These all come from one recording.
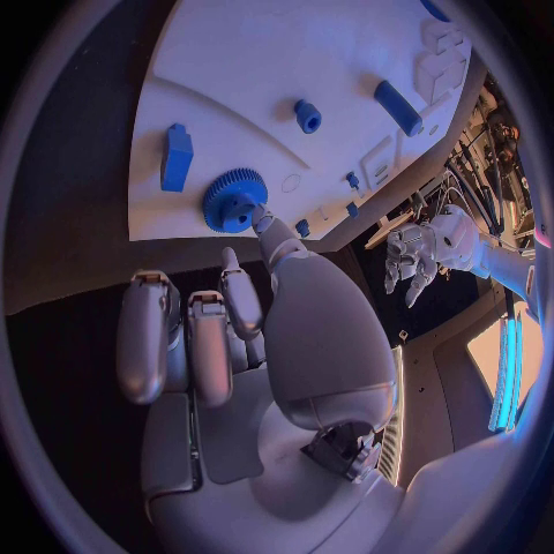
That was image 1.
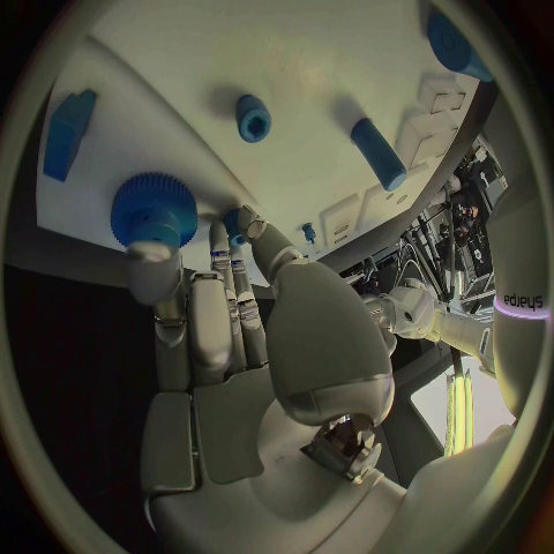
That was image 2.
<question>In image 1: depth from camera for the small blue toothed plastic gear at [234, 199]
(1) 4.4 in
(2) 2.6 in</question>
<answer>1</answer>
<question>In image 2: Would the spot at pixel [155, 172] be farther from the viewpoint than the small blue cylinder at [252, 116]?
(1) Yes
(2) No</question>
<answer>1</answer>
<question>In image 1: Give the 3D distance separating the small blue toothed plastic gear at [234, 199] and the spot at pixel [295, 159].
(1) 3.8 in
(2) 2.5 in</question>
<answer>2</answer>
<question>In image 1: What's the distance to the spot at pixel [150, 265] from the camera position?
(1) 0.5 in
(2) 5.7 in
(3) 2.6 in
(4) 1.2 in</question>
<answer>2</answer>
